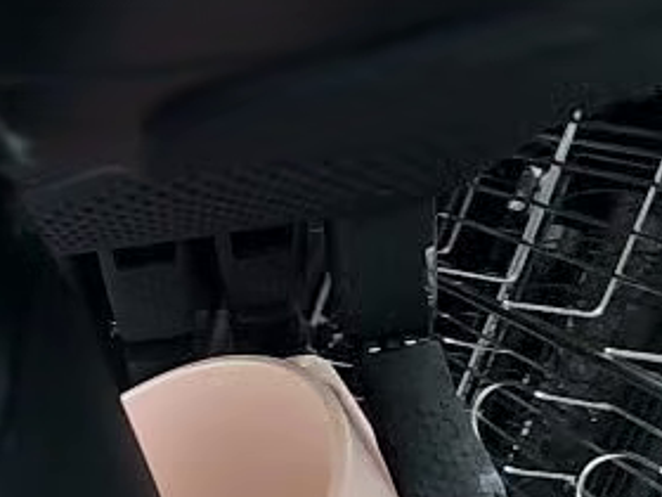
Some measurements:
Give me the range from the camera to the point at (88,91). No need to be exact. approximately 2 in
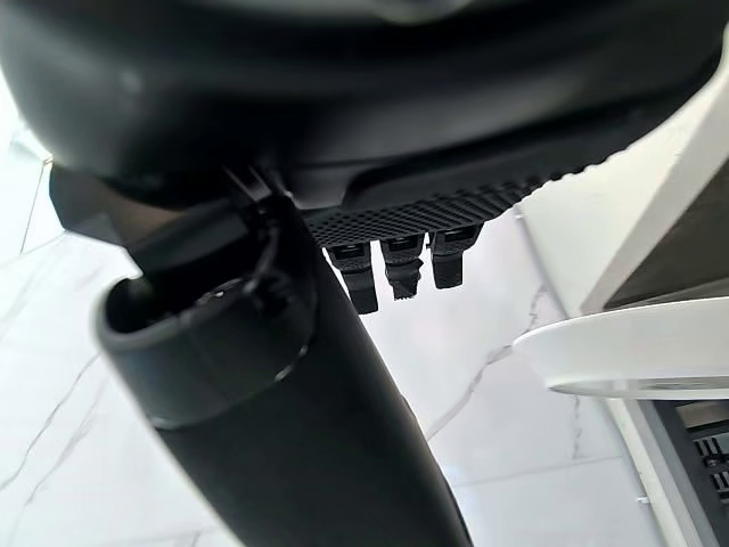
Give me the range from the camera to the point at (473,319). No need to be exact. approximately 22 in
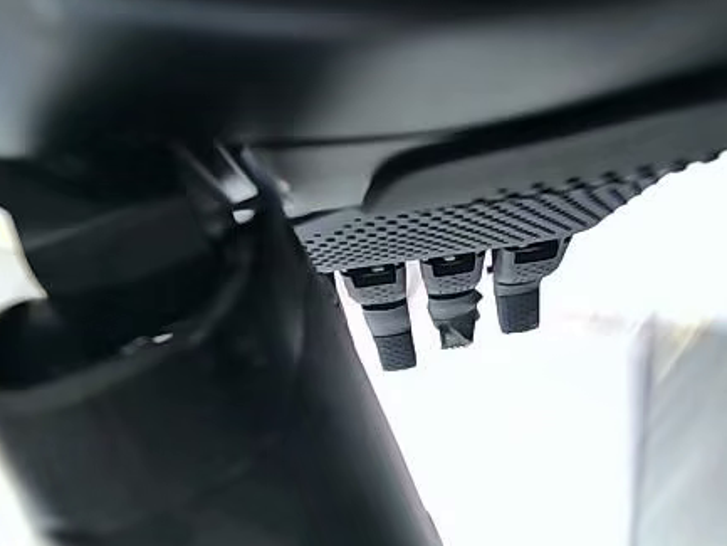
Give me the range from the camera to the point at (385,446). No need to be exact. approximately 3 in
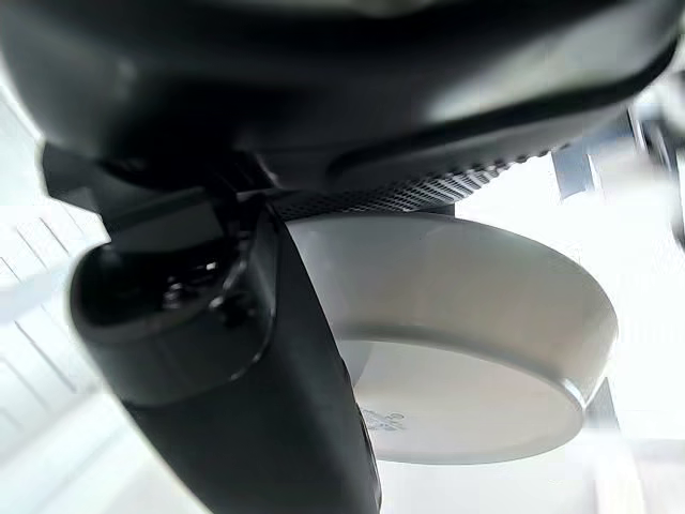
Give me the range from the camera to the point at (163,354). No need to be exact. approximately 2 in
